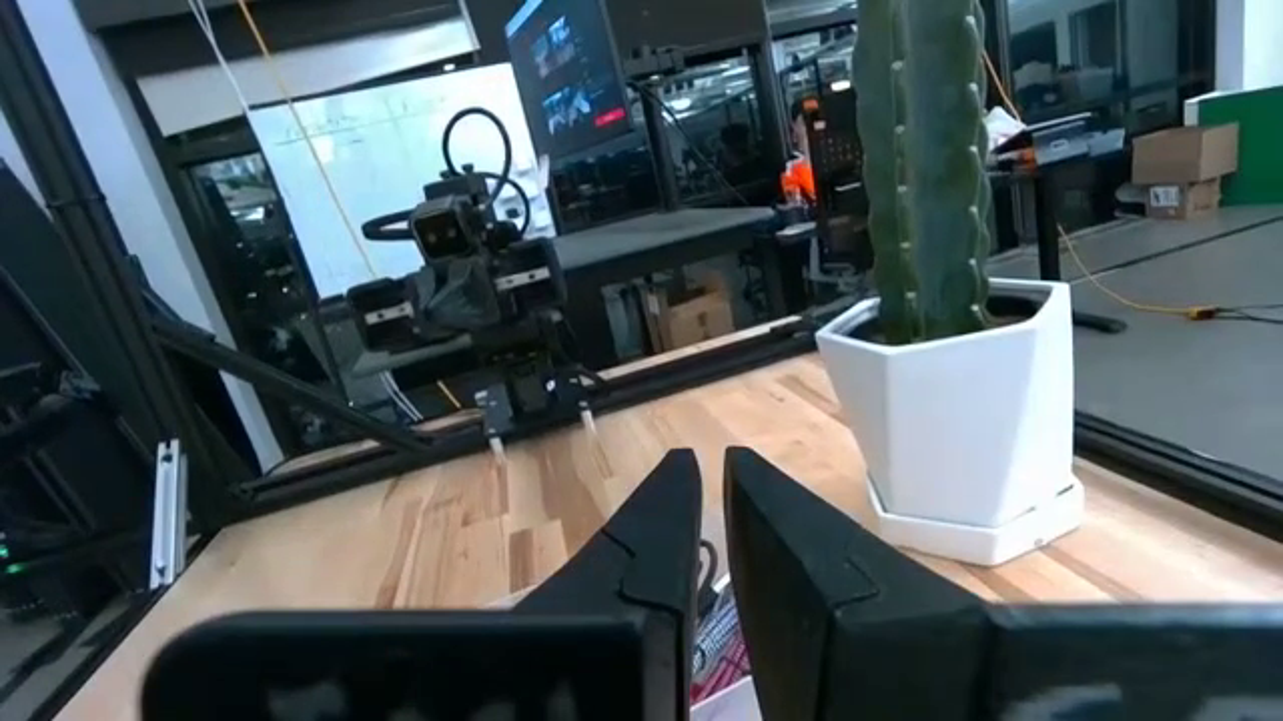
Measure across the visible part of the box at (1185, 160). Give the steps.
Real size ≈ 36.9 cm
Endpoints: (1183, 128), (1188, 184)
Apparent size = √((1188 − 1183)² + (184 − 128)²) = 56 px
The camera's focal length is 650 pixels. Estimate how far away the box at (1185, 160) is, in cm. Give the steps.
Depth = focal length × real size / apparent size = 650 × 36.9 / 56 = 428.3 cm
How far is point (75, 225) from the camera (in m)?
0.628
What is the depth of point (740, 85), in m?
3.656
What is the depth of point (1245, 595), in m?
0.321
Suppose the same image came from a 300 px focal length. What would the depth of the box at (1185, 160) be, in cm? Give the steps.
Depth = focal length × real size / apparent size = 300 × 36.9 / 56 = 197.7 cm
